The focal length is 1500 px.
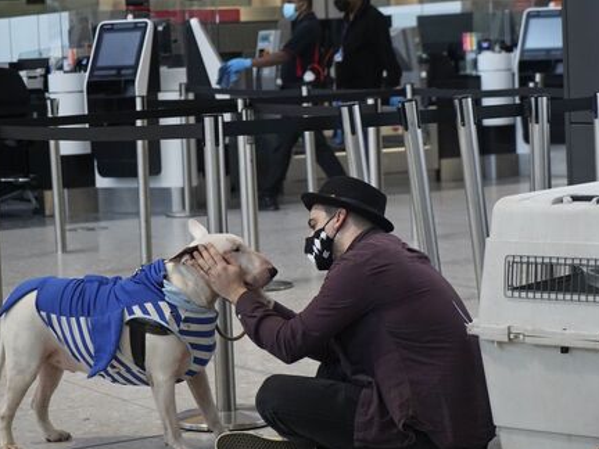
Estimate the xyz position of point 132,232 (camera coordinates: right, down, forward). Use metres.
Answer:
(-1.24, 0.06, 11.13)

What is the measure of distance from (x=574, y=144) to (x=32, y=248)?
4583 millimetres

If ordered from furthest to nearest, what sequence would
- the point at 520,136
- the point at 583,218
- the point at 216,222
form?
the point at 520,136, the point at 216,222, the point at 583,218

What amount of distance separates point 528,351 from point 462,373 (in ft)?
0.76

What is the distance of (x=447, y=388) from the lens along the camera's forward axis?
13.6 ft

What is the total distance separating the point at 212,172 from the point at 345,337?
869 mm

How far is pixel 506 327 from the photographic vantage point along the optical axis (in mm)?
4045

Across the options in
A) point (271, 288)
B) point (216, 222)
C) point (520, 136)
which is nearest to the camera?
point (216, 222)

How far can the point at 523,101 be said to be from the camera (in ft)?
20.4

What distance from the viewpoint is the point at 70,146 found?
41.0 ft

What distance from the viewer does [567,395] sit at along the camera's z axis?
4.00m

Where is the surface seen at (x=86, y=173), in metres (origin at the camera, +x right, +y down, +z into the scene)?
(-1.85, -0.44, 13.03)

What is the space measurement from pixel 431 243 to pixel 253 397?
1.29 m

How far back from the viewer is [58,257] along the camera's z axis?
31.9 feet

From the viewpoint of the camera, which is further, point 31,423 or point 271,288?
point 271,288

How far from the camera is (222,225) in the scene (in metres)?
4.91

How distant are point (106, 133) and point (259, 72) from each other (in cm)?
856

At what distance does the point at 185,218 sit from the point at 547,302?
26.1 feet

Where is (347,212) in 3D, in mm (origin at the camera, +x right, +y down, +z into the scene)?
(138, -34, 4331)

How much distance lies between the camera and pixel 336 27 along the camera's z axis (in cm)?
1408

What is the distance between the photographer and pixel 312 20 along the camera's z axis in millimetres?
11859

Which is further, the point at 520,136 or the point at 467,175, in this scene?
the point at 520,136

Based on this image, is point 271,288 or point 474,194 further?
point 271,288
